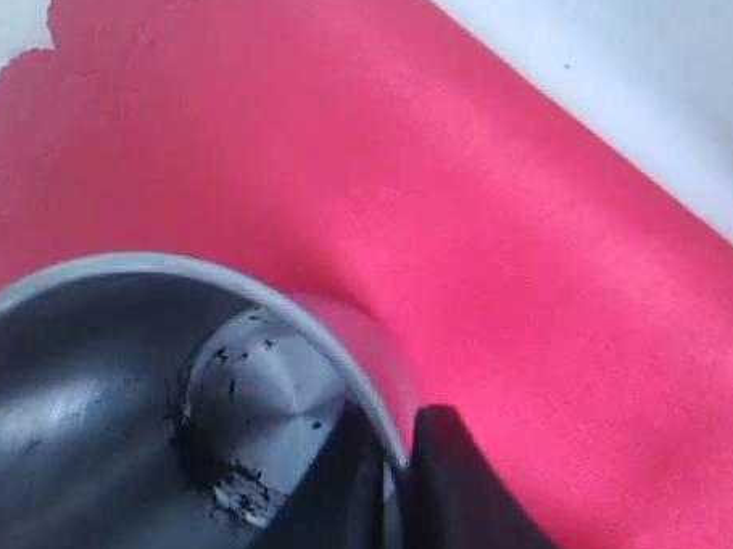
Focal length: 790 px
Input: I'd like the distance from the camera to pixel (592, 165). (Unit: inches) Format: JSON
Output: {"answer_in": 6.8}
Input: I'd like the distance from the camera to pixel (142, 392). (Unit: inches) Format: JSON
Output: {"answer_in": 6.3}
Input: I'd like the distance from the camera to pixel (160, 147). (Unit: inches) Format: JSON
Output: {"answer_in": 7.9}
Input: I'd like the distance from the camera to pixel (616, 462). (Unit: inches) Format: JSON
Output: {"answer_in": 6.6}
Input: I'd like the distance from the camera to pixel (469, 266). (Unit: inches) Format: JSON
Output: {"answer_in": 7.0}
